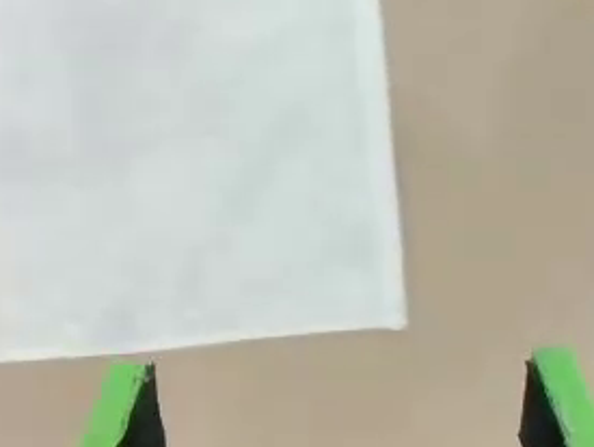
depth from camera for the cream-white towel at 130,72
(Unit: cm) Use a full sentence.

In camera coordinates, the cream-white towel at 130,72 has a depth of 46.0 cm.

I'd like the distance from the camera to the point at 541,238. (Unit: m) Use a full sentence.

The camera sees the point at 541,238 at a depth of 0.449 m.

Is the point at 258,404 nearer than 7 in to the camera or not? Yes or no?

No.

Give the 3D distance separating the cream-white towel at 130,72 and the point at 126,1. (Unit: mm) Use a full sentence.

Going straight from the cream-white towel at 130,72 to the point at 126,1 covers 47 mm.

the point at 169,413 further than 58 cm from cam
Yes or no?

No.

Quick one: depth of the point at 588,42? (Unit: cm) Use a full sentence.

From where the picture was taken, the point at 588,42 is about 46.3 cm away.

